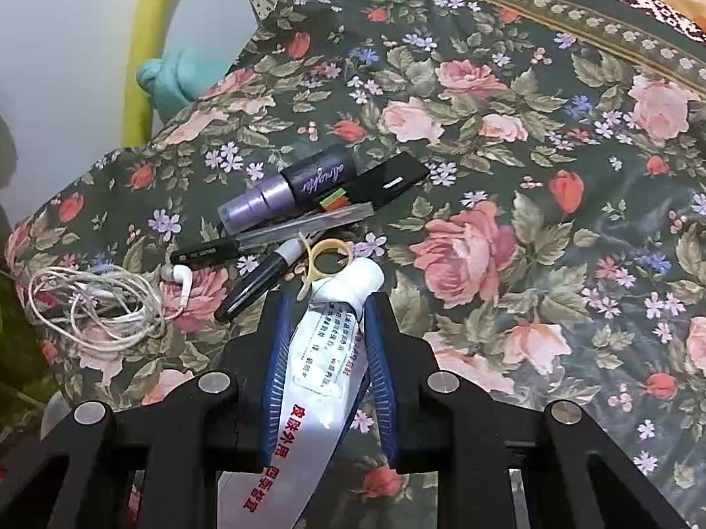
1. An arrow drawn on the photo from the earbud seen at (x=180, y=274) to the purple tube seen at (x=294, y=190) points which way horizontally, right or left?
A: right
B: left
A: right
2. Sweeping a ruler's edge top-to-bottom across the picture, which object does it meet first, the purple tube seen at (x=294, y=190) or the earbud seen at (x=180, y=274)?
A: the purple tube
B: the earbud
A: the purple tube
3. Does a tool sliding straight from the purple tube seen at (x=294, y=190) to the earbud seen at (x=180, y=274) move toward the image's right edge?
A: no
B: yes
A: no
